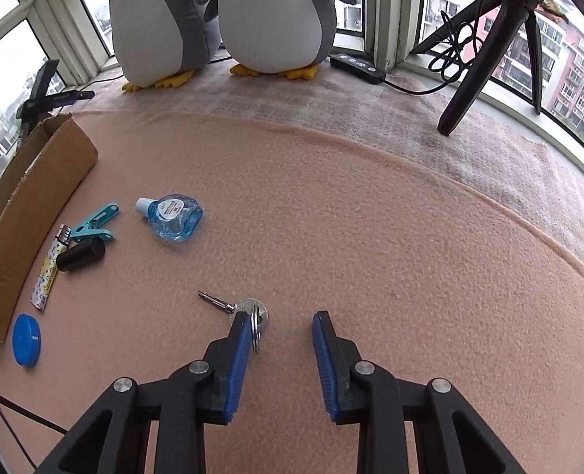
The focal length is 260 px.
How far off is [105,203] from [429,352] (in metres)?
0.263

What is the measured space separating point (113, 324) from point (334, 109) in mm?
243

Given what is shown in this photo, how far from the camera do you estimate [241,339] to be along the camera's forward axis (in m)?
0.098

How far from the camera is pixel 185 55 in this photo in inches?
9.52

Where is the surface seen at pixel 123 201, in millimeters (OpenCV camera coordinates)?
(-137, -31, 176)

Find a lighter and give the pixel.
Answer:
[50, 272]

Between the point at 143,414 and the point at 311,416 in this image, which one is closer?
the point at 143,414

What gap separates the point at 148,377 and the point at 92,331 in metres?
0.061

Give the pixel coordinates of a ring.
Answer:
[256,331]

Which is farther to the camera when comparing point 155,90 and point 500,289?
point 155,90

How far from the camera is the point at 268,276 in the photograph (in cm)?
14.4

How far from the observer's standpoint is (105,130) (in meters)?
0.229

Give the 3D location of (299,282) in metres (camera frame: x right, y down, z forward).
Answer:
(0.004, 0.025, 0.142)

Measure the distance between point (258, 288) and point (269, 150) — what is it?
0.102m

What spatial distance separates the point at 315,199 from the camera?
6.43 inches

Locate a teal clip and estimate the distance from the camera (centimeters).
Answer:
[95,224], 16.1 centimeters

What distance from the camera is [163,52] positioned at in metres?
0.235

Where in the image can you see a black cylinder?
(81, 255)

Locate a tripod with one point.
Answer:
(484, 48)

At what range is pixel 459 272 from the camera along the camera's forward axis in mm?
137

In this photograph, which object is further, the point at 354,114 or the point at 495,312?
the point at 354,114

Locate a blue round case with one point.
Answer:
(27, 340)

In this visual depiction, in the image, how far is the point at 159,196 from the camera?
0.173 m
